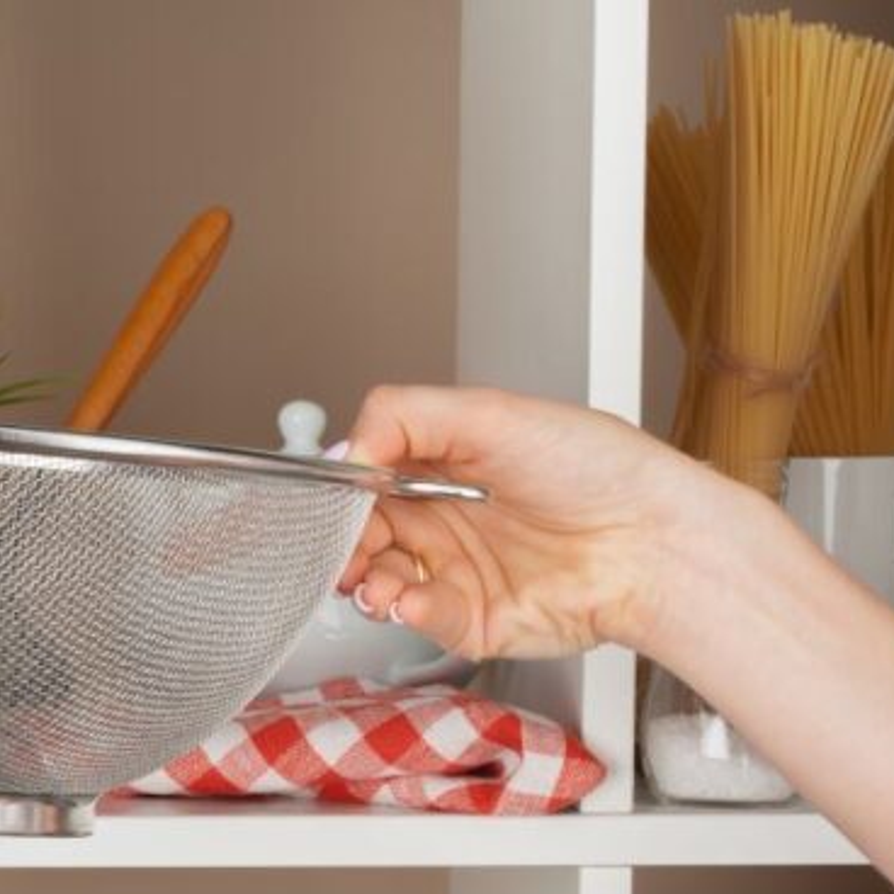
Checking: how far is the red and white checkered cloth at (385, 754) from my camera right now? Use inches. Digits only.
62.2

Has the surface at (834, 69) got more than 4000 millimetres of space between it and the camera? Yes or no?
No.

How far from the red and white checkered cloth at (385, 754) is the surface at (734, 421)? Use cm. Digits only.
19.4

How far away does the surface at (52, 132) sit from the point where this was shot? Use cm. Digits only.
196.9

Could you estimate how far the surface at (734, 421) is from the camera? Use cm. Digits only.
164.3

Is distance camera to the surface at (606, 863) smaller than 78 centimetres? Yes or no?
No.

